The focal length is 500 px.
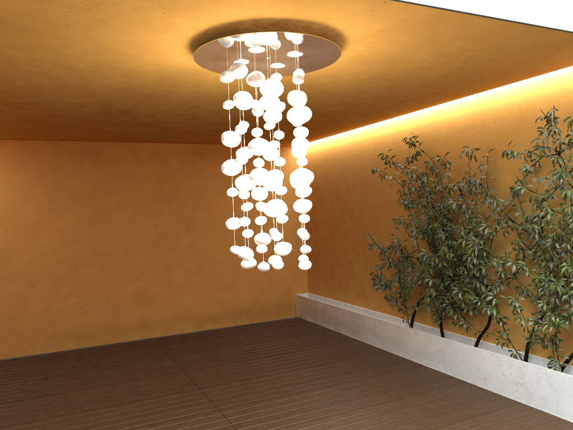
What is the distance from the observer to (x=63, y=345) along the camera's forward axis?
23.6 feet

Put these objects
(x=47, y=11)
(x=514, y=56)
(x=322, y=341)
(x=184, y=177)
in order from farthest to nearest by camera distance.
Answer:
(x=184, y=177)
(x=322, y=341)
(x=514, y=56)
(x=47, y=11)

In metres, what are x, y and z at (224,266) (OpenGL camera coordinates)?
(-1.02, -0.85, -8.25)

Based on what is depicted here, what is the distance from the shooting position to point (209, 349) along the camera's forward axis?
690 cm

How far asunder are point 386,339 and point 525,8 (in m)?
4.44

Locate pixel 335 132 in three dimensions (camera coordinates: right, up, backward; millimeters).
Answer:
(728, 1217, -7421)

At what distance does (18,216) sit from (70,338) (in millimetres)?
1879

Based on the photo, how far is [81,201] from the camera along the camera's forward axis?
731cm

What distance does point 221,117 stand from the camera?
588 centimetres

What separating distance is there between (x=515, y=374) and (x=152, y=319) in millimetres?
5196

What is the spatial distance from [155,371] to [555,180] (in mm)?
4806

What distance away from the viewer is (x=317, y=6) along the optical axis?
2768 mm

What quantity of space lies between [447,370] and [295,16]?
4.23 metres

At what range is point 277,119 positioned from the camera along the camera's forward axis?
3307 millimetres

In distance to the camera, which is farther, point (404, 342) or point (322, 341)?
point (322, 341)

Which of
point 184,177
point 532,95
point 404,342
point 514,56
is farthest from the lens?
point 184,177

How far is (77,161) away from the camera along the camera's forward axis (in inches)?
287

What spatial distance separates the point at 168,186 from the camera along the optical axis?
7.86m

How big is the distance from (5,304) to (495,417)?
6.23 m

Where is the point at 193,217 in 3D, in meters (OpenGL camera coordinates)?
(-1.48, -0.04, -8.03)

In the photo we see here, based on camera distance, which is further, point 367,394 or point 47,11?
point 367,394

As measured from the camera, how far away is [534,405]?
14.9ft

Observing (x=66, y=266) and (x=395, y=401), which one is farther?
(x=66, y=266)
